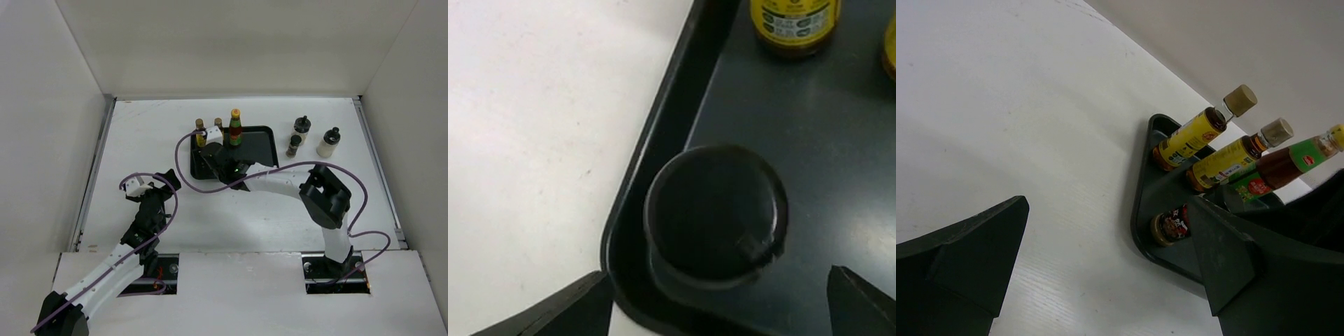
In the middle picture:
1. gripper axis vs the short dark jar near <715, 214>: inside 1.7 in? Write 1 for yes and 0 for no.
1
